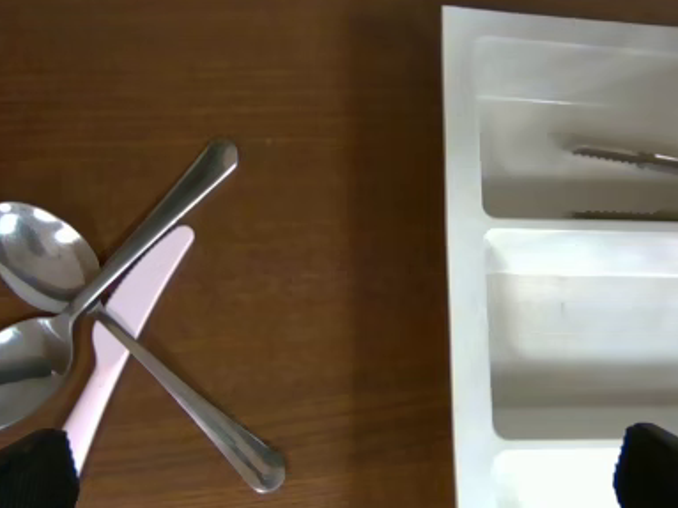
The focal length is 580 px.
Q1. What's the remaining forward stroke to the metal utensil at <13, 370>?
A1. 0.146 metres.

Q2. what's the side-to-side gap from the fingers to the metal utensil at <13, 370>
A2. Left by 0.159 metres.

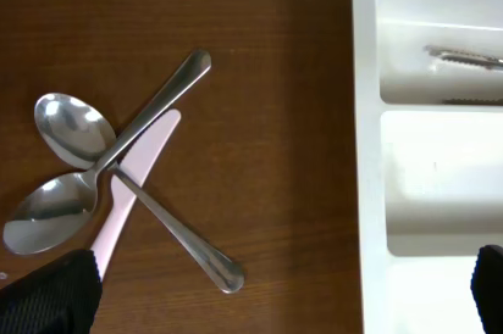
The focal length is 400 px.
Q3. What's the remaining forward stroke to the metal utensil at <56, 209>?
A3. 0.146 metres.

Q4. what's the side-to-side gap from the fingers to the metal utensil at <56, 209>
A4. Left by 0.159 metres.

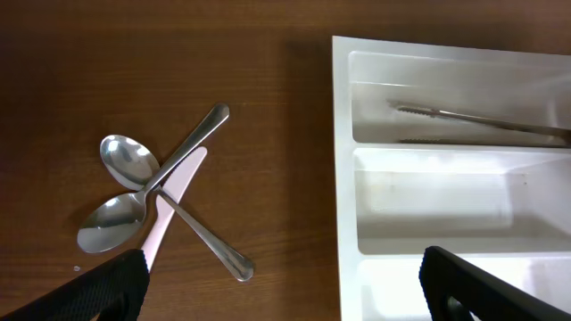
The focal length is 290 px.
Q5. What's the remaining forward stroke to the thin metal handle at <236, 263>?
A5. 0.140 metres.

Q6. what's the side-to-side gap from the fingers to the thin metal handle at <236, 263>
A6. Left by 0.048 metres.

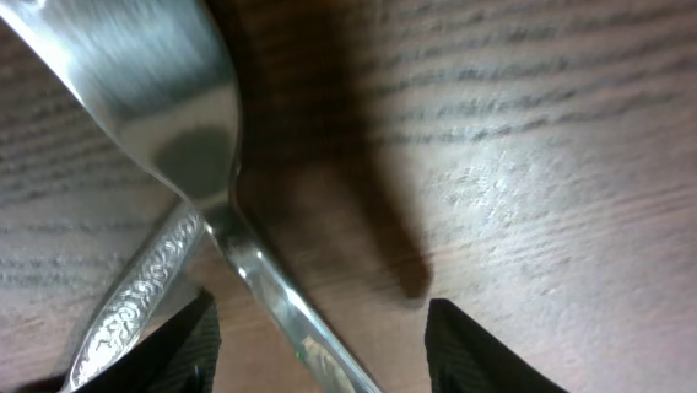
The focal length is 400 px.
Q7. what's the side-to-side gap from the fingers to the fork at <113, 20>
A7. Left by 0.029 metres.

